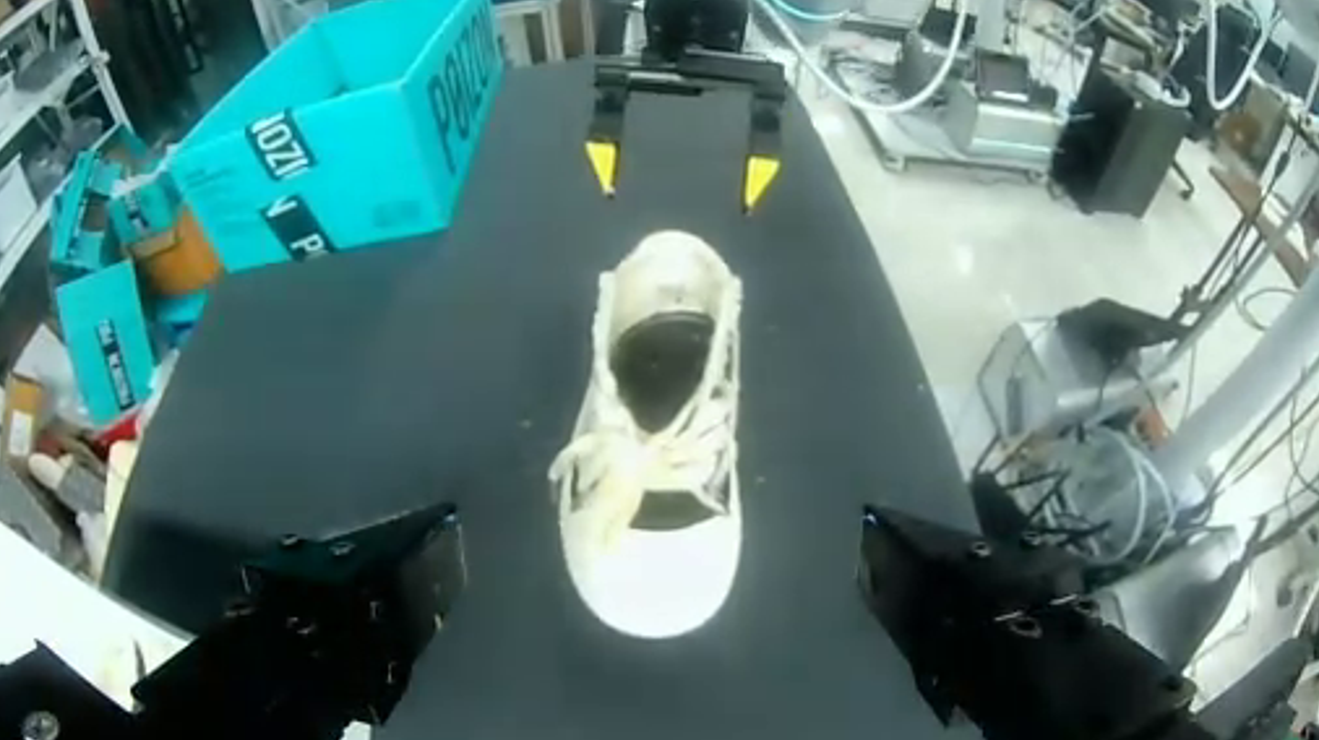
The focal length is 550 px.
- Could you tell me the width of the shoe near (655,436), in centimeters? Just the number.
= 8.0
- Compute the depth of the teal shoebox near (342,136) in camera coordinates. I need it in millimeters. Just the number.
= 390
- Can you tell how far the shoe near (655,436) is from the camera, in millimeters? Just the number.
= 258
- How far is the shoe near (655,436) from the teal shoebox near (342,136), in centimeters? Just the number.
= 36.3
